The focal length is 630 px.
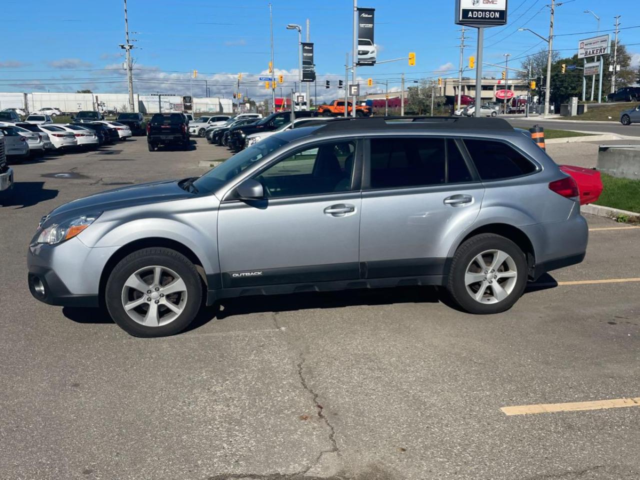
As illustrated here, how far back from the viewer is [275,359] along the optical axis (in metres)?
4.98

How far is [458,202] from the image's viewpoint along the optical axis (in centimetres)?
577

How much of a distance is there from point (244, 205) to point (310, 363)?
1.47 m

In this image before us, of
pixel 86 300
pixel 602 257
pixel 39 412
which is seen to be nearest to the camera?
pixel 39 412

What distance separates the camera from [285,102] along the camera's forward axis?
79.9 metres

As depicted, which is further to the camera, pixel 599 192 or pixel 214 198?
pixel 599 192

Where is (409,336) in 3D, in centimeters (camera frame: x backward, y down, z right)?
(-546, 84, 77)

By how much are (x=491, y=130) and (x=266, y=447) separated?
3856 millimetres

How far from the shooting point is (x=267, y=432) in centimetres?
387

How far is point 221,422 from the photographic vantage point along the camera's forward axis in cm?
399

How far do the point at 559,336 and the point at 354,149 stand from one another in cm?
245

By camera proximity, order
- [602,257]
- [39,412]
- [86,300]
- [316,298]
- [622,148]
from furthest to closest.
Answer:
[622,148] > [602,257] > [316,298] > [86,300] > [39,412]

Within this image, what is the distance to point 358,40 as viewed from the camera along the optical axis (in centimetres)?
3100

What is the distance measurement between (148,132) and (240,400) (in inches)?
1188

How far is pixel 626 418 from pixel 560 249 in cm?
232

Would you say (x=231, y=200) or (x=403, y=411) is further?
(x=231, y=200)

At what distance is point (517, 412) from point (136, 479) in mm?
2393

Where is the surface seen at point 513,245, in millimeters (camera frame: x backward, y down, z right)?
(-5891, 49, 1803)

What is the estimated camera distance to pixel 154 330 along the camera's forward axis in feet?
17.7

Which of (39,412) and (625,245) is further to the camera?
(625,245)

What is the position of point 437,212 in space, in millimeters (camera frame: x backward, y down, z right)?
(-5719, -247, 1067)

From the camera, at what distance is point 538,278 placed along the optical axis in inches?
264

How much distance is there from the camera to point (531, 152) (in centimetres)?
609
